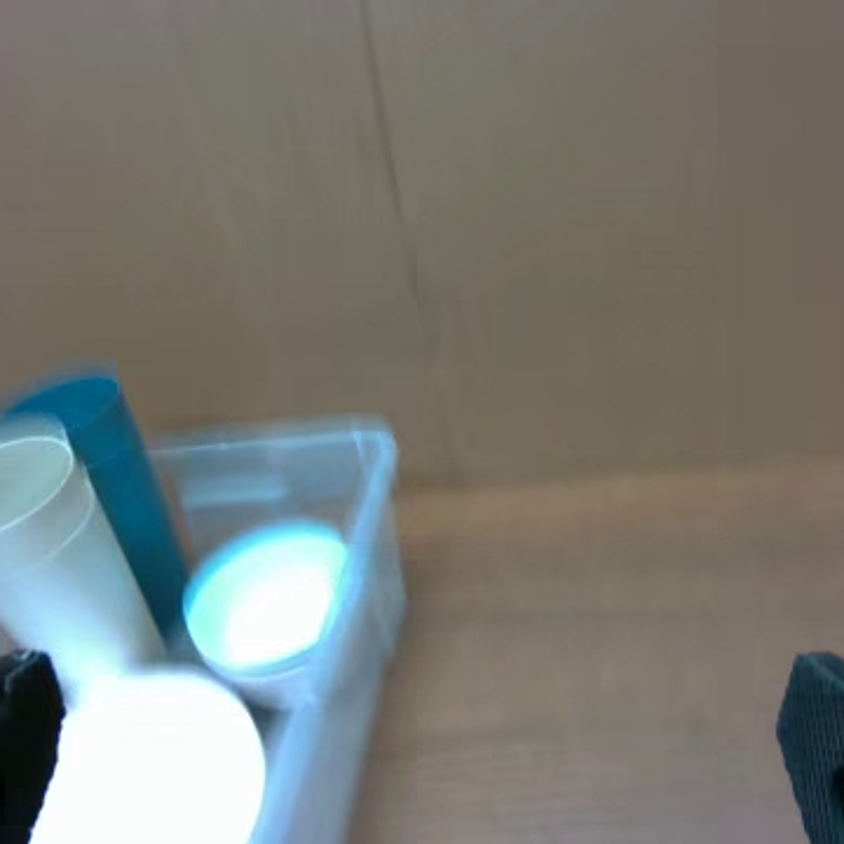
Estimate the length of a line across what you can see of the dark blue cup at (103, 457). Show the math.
Real size ≈ 17.0 cm
Edges: (47, 383), (184, 565)
Size in the image = √((184 − 47)² + (565 − 383)²) = 228 px
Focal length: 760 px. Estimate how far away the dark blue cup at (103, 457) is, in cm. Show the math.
Depth = focal length × real size / size in the image = 760 × 17.0 / 228 = 56.7 cm
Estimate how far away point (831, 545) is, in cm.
54.0
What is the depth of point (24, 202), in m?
0.60
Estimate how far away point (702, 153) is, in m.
0.53
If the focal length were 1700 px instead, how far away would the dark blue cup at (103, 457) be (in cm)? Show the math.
Depth = focal length × real size / size in the image = 1700 × 17.0 / 228 = 126.8 cm
